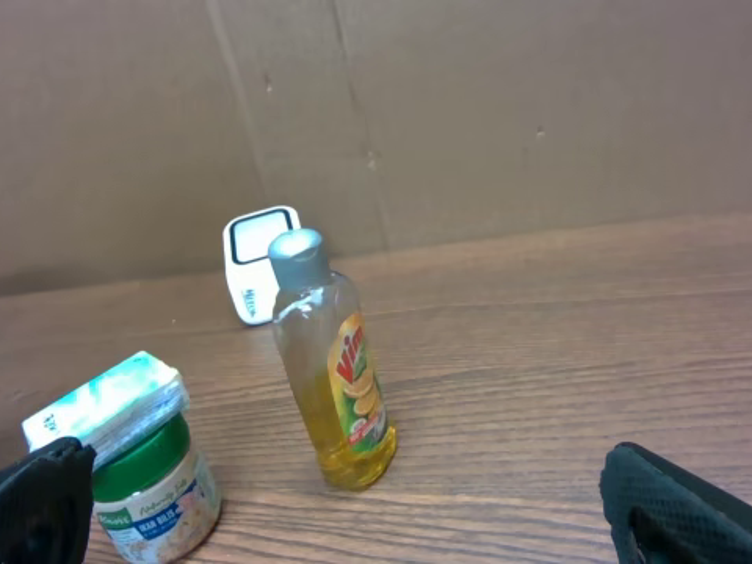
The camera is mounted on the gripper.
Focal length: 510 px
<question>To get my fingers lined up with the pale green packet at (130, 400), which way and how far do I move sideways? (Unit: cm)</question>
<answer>12.4 cm to the left</answer>
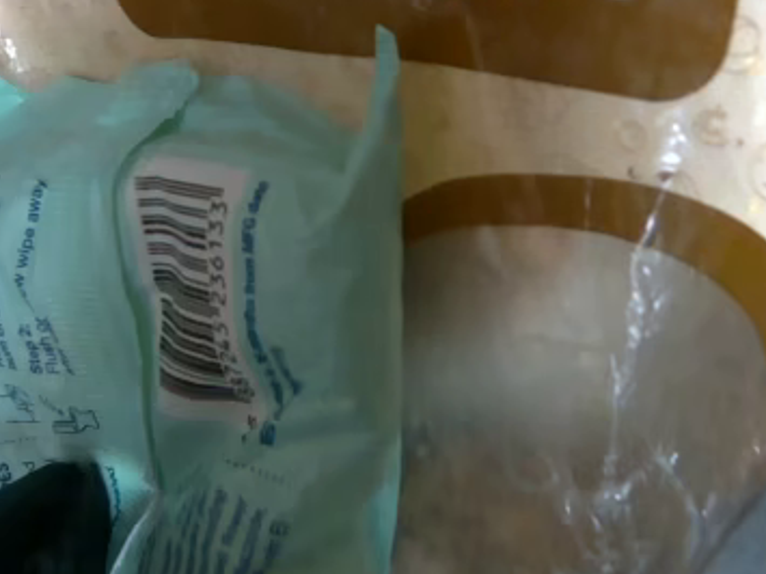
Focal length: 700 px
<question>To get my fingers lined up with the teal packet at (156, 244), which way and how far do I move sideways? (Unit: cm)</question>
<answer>2.4 cm to the left</answer>
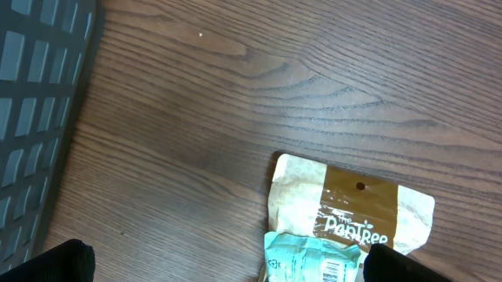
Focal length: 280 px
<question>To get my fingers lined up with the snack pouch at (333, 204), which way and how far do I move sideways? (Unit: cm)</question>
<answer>9.4 cm to the right</answer>
